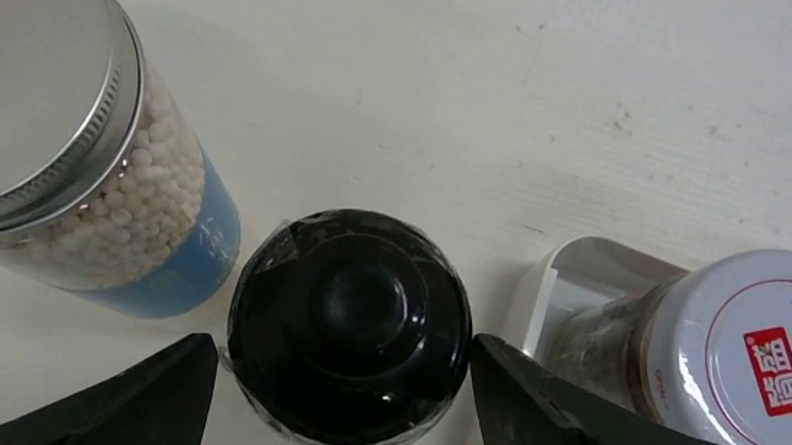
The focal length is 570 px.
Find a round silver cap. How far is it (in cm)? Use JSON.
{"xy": [23, 58], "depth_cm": 9.7}
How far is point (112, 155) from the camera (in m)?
0.10
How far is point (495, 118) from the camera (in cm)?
25.7
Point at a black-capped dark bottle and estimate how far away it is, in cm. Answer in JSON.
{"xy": [351, 323], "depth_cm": 11.3}
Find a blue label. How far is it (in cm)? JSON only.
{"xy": [181, 284], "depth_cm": 16.9}
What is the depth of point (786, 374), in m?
0.14
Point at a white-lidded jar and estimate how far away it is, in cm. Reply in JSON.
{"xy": [58, 167], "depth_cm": 9.6}
